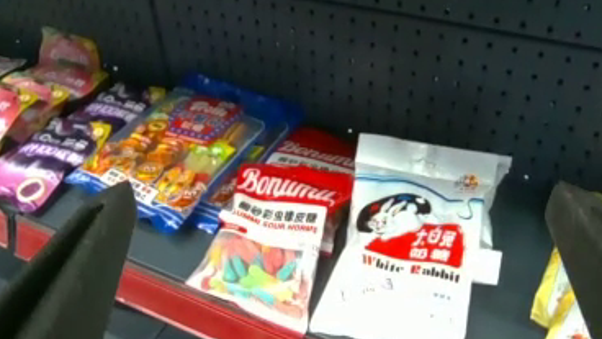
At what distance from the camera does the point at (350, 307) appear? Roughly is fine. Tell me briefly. The point at (350, 307) has a depth from the camera of 47 cm.
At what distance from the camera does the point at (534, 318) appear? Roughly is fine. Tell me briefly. The point at (534, 318) has a depth from the camera of 47 cm.
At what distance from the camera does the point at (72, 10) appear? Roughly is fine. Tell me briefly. The point at (72, 10) has a depth from the camera of 80 cm.
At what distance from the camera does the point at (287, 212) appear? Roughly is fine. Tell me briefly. The point at (287, 212) has a depth from the camera of 53 cm.
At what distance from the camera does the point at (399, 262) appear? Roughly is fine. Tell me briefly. The point at (399, 262) has a depth from the camera of 49 cm.
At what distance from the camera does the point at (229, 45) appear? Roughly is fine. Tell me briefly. The point at (229, 45) has a depth from the camera of 70 cm.
